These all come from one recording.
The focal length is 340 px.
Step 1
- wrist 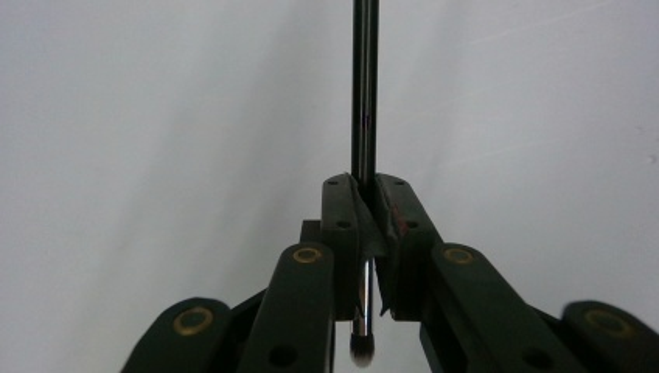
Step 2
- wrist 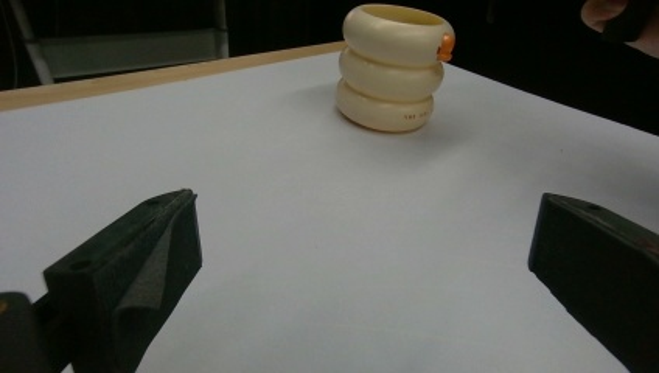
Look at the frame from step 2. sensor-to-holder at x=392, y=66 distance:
29cm
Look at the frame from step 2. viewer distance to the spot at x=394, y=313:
18cm
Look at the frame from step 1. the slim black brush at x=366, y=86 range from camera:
9cm
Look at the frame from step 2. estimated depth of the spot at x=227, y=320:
16cm
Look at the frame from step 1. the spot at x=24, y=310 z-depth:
19cm
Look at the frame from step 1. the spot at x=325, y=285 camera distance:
6cm
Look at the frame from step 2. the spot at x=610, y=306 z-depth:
7cm
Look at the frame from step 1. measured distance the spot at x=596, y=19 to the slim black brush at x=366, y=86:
16cm
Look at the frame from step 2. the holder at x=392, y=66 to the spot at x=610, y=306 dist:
26cm
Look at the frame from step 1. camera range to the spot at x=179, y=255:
18cm
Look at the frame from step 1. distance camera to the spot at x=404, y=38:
17cm
